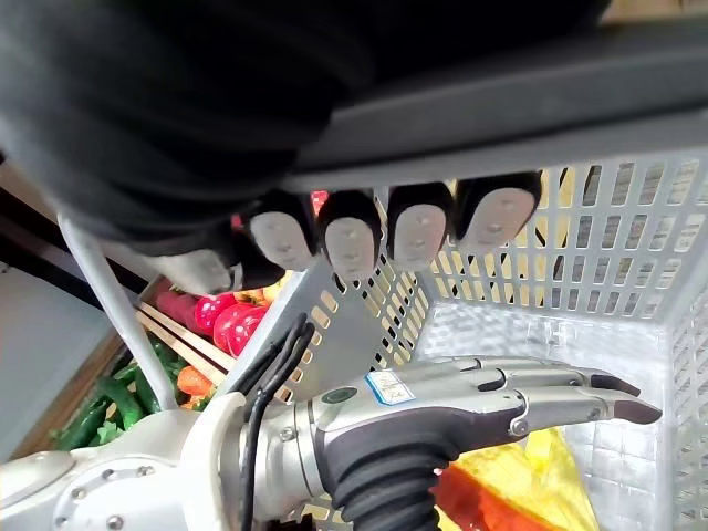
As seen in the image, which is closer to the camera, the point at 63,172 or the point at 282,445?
the point at 63,172

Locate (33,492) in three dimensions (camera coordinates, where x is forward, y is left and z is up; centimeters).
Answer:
(15.2, 14.6, -10.1)

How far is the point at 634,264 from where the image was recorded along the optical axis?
0.27 m

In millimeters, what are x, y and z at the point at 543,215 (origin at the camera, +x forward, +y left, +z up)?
(263, -156, 50)

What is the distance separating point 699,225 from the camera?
0.22m

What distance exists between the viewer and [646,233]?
0.24 metres

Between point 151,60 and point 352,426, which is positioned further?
point 352,426

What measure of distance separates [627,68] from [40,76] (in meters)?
0.08

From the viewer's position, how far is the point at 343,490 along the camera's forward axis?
0.16 meters

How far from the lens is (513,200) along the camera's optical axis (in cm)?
7.7

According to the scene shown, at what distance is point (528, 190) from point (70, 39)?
8.2 centimetres

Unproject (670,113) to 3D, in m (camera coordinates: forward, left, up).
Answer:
(0.052, -0.051, 0.026)

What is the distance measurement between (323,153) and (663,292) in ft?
1.13

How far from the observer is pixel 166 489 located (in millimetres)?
153

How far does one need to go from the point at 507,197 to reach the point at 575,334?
0.33 metres

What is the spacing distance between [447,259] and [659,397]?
0.21m

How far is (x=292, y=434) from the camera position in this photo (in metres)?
0.17

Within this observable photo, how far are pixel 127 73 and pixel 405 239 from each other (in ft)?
0.22

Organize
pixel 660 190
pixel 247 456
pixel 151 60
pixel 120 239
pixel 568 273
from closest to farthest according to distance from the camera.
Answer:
pixel 151 60
pixel 120 239
pixel 247 456
pixel 660 190
pixel 568 273

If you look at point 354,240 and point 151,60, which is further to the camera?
point 354,240

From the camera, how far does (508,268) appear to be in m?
0.33

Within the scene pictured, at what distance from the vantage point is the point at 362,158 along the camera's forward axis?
0.07 meters

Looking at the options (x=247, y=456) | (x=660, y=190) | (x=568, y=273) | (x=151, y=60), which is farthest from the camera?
(x=568, y=273)
